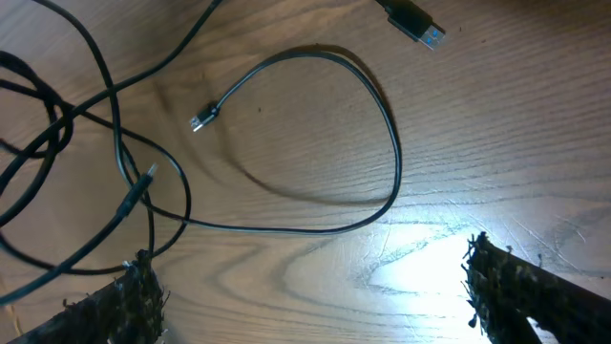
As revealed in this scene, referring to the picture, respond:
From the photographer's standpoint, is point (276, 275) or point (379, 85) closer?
point (379, 85)

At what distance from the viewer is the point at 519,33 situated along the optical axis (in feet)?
0.629

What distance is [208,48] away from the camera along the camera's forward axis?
0.301 metres

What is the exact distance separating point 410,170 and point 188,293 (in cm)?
32.9

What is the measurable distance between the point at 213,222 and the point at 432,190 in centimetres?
23.7

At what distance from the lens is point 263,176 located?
306 mm

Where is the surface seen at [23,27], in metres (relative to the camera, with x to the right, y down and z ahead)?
(-0.398, -0.204, 0.438)

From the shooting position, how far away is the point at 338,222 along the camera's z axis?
280 millimetres

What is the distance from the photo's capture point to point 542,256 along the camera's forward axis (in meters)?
0.214

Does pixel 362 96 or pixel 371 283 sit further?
pixel 371 283

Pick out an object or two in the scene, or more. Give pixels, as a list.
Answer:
- tangled black cables (396, 157)

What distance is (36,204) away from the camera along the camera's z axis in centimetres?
54.8

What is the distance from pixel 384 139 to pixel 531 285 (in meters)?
0.182

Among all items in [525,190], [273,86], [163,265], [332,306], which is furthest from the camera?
[163,265]

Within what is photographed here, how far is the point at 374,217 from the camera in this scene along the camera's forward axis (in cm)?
26.4

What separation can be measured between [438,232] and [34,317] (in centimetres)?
86.2

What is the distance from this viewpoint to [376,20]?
227 millimetres

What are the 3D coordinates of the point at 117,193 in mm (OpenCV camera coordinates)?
(-256, 32, 426)
